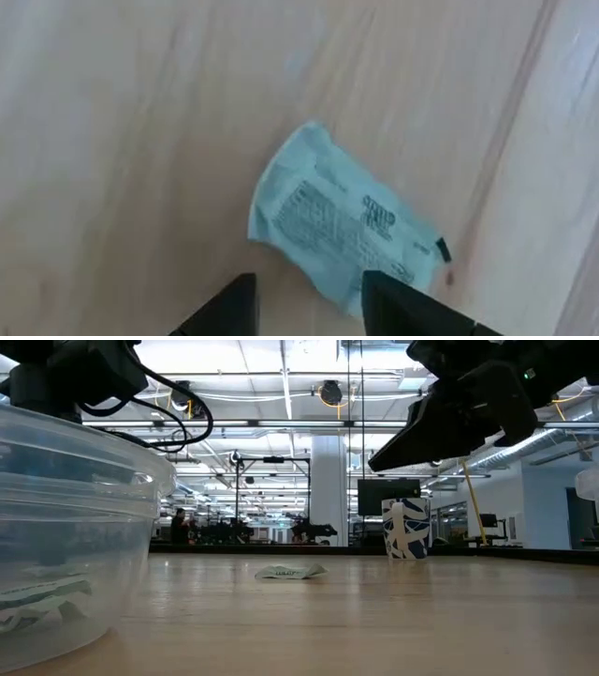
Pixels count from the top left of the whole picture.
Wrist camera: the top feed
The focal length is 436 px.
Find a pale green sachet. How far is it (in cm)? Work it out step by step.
Location: (347, 236)
Edge pixels: (304, 273), (385, 185)
Size in pixels = √((385 - 304)² + (273 - 185)²) = 120 px
Actual size ≈ 3.2 cm
Distance = focal length × actual size / size in pixels = 436 × 3.2 / 120 = 11.6 cm
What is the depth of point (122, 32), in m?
0.097
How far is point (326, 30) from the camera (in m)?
0.109
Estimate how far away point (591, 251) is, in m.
0.142
